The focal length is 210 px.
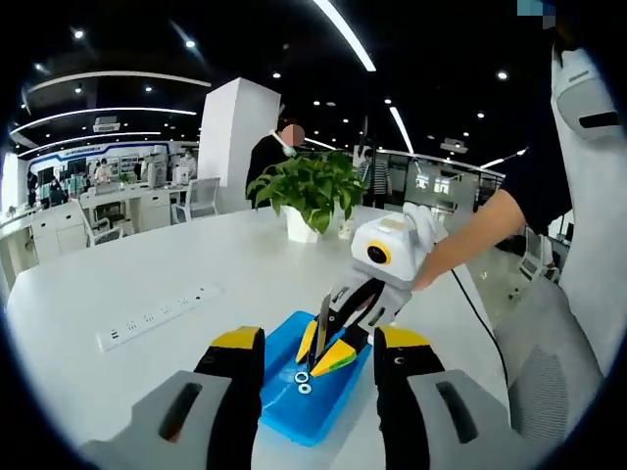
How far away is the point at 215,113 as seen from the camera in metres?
2.77

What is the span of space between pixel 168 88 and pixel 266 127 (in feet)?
7.56

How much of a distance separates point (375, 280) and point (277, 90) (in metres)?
4.16

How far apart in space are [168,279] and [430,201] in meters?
5.89

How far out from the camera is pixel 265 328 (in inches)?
12.37

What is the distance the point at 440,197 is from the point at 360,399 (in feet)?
19.34

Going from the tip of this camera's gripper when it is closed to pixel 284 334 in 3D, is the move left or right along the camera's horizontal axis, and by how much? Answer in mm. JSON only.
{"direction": "left", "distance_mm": 49}

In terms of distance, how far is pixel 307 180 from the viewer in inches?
25.11

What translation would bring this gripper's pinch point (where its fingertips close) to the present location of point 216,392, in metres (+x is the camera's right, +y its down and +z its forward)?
(-0.037, -0.007, -0.068)

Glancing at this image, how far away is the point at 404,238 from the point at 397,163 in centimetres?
591.7

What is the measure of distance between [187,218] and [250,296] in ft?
7.01

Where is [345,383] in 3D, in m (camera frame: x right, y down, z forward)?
(0.036, 0.194, 0.220)

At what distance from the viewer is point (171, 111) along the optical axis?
3.33 m

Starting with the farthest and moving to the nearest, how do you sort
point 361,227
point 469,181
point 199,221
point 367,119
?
point 469,181, point 367,119, point 199,221, point 361,227

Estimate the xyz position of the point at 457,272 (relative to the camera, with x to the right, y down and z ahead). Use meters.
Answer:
(0.472, 0.125, 0.581)

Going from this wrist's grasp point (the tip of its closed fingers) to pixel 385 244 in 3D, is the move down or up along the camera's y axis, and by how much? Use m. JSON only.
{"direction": "up", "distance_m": 0.051}

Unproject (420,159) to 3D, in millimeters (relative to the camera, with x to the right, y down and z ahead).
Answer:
(2849, -2129, 4956)

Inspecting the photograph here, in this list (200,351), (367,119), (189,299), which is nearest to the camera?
(200,351)

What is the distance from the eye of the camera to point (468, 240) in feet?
0.77

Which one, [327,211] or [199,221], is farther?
[199,221]

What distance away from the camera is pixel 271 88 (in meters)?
3.08

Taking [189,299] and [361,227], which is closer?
[361,227]

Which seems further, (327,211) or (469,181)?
(469,181)

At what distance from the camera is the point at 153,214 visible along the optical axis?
1.86 m

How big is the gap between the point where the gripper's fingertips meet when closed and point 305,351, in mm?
89

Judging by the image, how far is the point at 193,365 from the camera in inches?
8.10

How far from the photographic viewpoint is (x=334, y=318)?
204 mm
